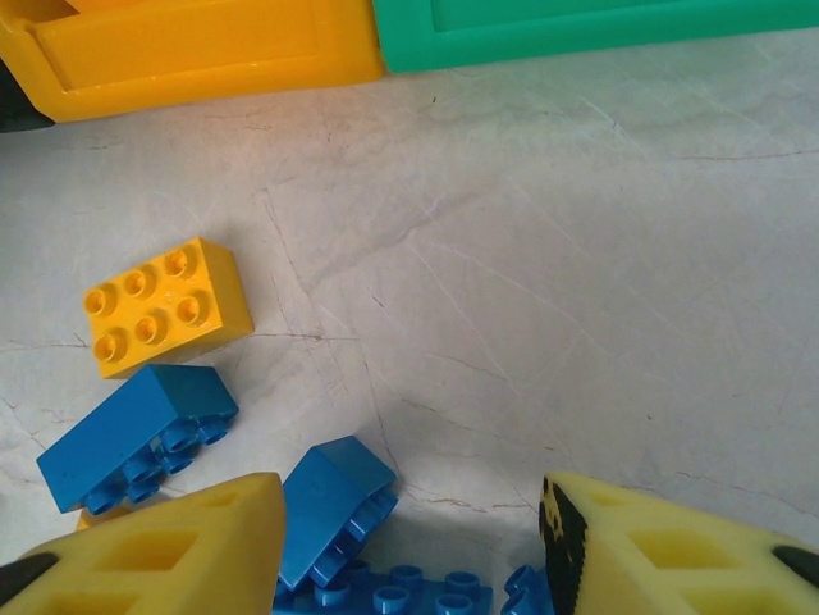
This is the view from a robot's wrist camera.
Nudging the yellow brick at column 164, row 305 so it sits further from the image's vertical centre line means moving it which way, right or left? Answer: left
Which side edge of the frame is the yellow brick at column 164, row 305 closest to: right or left? Answer: left
